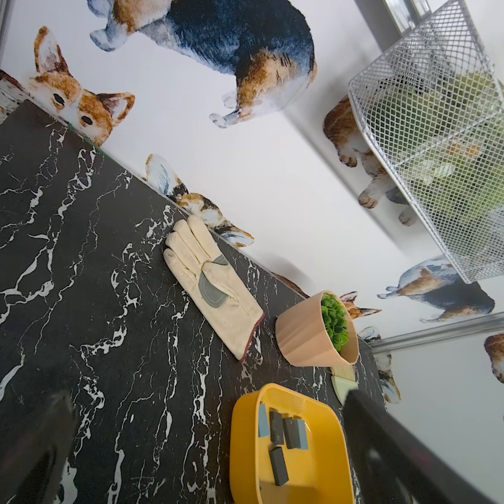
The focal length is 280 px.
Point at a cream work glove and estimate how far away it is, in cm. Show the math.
Position in the image: (207, 277)
Edges: (174, 227), (250, 341)
Apparent size = sqrt((250 - 174)^2 + (341 - 227)^2) = 137 px
Real size: about 24.4 cm
Depth = focal length * real size / apparent size = 280 * 24.4 / 137 = 49.9 cm
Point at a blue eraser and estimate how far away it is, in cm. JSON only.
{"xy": [300, 422], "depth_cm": 52.5}
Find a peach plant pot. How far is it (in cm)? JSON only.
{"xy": [302, 338], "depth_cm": 52.4}
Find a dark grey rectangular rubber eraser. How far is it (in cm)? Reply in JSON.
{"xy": [277, 433], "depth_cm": 47.6}
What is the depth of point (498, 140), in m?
0.296
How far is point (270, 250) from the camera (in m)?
0.675
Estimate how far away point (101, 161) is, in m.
0.469
